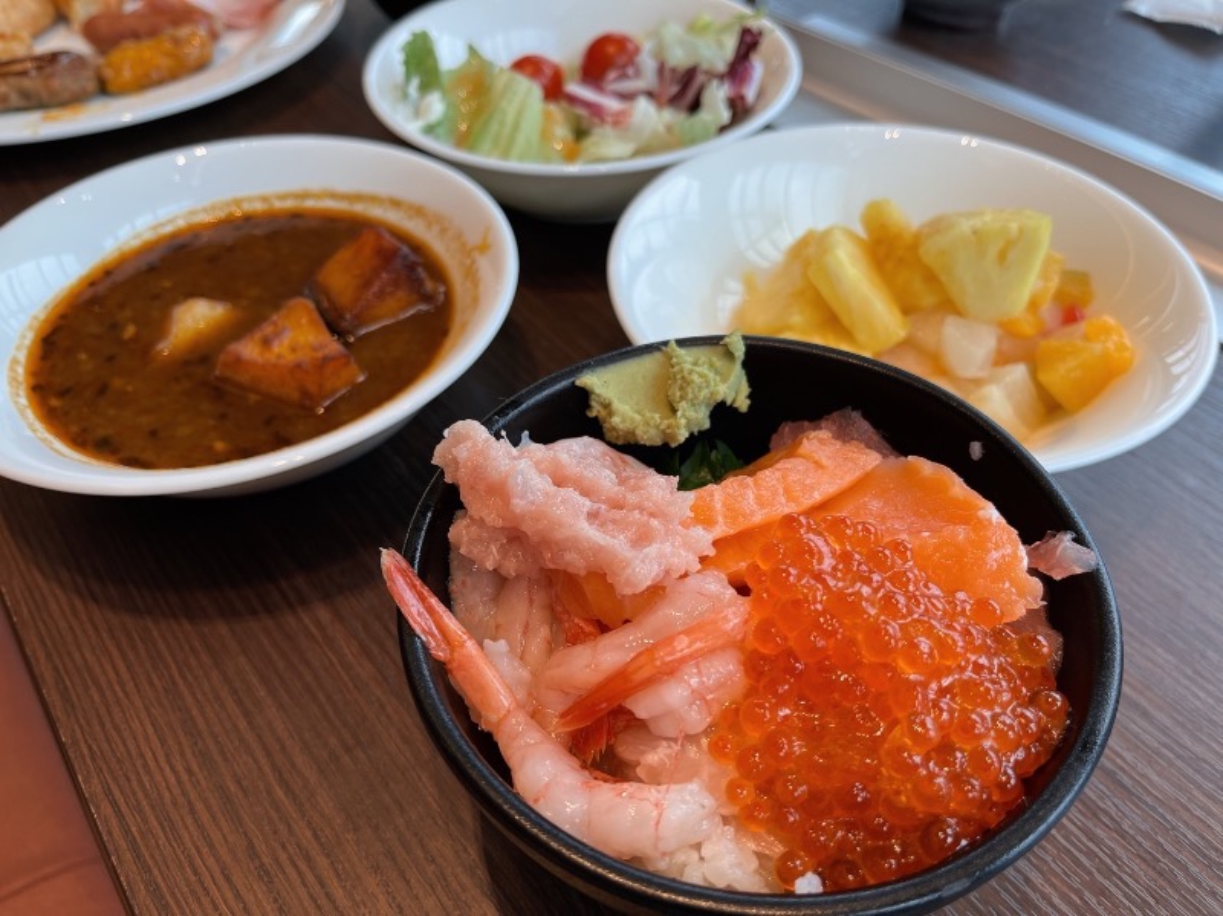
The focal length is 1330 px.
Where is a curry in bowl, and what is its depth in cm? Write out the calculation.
Pixel: (239, 335)
Endpoints: (28, 393), (450, 280)
Apparent size = √((450 - 28)² + (393 - 280)²) = 437 px
Actual size ≈ 10.9 cm
Distance from the camera = focal length · actual size / apparent size = 1330 · 10.9 / 437 = 33.2 cm
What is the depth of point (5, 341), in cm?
32.5
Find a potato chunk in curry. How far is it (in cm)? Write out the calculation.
Pixel: (291, 358)
Endpoints: (220, 352), (361, 369)
Apparent size = √((361 - 220)² + (369 - 352)²) = 142 px
Actual size ≈ 3.4 cm
Distance from the camera = focal length · actual size / apparent size = 1330 · 3.4 / 142 = 31.8 cm
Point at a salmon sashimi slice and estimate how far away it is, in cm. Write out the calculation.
Pixel: (944, 531)
Endpoints: (864, 476), (1041, 592)
Apparent size = √((1041 - 864)² + (592 - 476)²) = 212 px
Actual size ≈ 3.8 cm
Distance from the camera = focal length · actual size / apparent size = 1330 · 3.8 / 212 = 23.8 cm
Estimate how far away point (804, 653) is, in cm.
22.2
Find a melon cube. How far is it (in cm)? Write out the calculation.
Pixel: (1011, 398)
Endpoints: (986, 375), (1038, 425)
Apparent size = √((1038 - 986)² + (425 - 375)²) = 72 px
Actual size ≈ 1.7 cm
Distance from the camera = focal length · actual size / apparent size = 1330 · 1.7 / 72 = 31.4 cm
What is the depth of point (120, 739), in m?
0.272
